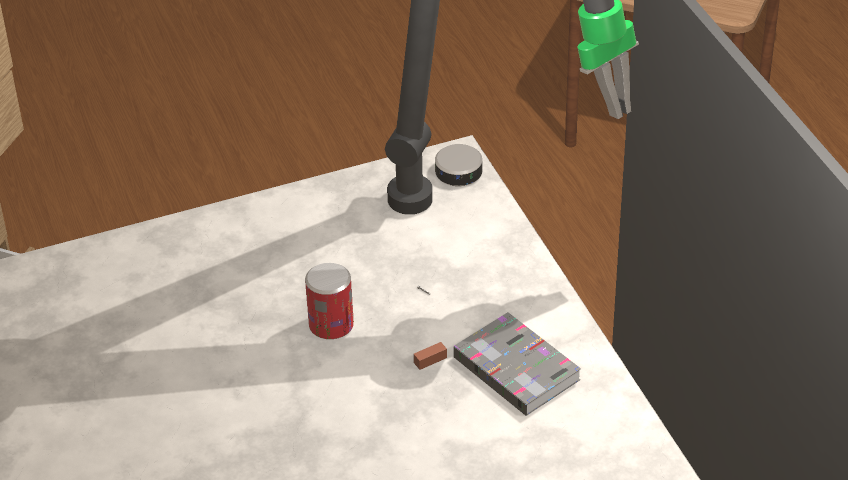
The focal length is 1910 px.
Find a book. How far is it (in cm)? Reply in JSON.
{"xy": [517, 363], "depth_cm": 304.6}
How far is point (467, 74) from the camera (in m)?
4.872
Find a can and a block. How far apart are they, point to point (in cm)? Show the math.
Can: pixel (329, 300), depth ≈ 306.7 cm
Block: pixel (430, 355), depth ≈ 306.9 cm
Difference across the image ≈ 18.4 cm
Depth difference = 306.9 − 306.7 = 0.2 cm
Straight-line distance = √(difference across the image² + depth difference²) = √(18.4² + 0.2²) = 18.4 cm
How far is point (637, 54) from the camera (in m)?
3.528
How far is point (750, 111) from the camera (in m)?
3.144
